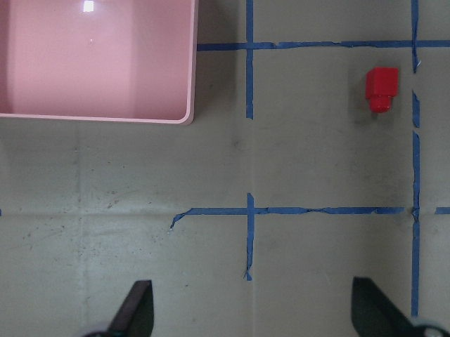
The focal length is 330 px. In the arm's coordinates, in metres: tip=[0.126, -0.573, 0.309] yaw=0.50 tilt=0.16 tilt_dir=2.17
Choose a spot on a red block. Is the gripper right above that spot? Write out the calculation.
Red block: at (382, 81)
Going straight down, the gripper lands at: (239, 217)
Error right in the picture ≈ 0.193 m
Error up in the picture ≈ 0.183 m
Picture right, in the arm's axes = (cos(yaw), sin(yaw)) = (cos(0.50), sin(0.50)) = (0.878, 0.479)
Picture up, in the arm's axes = (-sin(yaw), cos(yaw)) = (-0.479, 0.878)
Move = error right * picture right + error up * picture up = 0.193 * (0.878, 0.479) + 0.183 * (-0.479, 0.878) = (0.082, 0.253) m
Goal = tip + move = (0.126, -0.573) + (0.082, 0.253) = (0.208, -0.320) m
Length of the move = sqrt(0.082^2 + 0.253^2) = 0.266 m
Lined up (within 0.02 m)? 0.266 >= 0.02, so no
